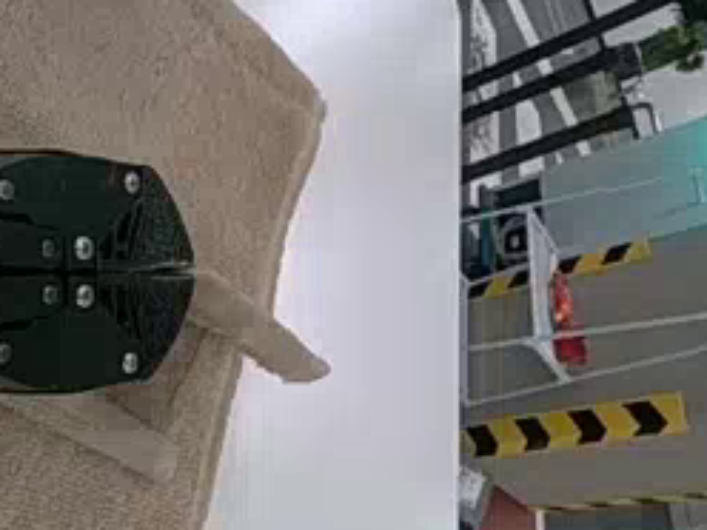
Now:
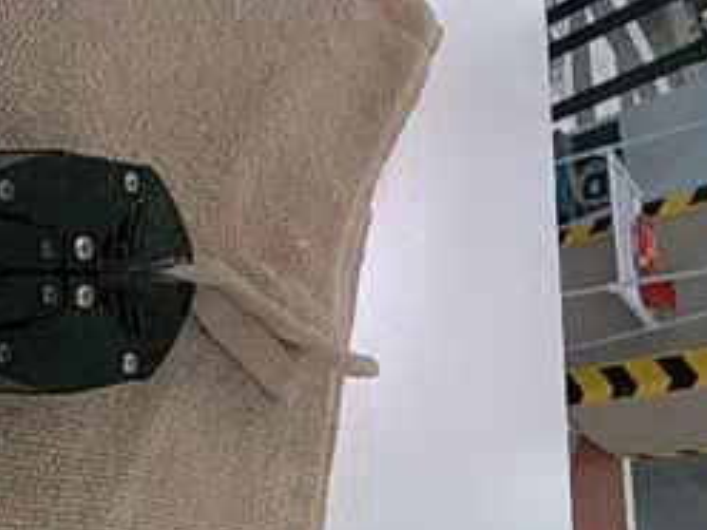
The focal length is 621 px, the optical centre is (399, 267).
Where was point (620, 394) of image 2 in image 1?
[533, 446]
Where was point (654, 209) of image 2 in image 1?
[569, 266]
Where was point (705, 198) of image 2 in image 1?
[617, 258]
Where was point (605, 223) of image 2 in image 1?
[524, 277]
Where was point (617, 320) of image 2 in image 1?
[531, 373]
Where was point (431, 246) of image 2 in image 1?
[327, 311]
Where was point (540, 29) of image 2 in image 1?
[454, 96]
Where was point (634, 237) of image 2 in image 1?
[550, 292]
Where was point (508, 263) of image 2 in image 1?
[407, 327]
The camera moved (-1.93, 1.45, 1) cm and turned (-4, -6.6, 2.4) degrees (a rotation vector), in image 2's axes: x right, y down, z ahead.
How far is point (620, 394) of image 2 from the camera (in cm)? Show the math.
Match in image 1: (533, 446)
Lens distortion: small
Corrected for the turn = (533, 446) rotated by (4, 6.6, -2.4) degrees = (614, 398)
Disparity in x = 614 - 620 = -6 px, too small to triangulate
Depth by eye ≈ 209.2 cm
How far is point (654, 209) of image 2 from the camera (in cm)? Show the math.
Match in image 1: (569, 266)
Lens distortion: small
Corrected for the turn = (569, 266) rotated by (4, 6.6, -2.4) degrees = (648, 213)
Disparity in x = 648 - 654 = -6 px, too small to triangulate
Depth by eye ≈ 230.3 cm
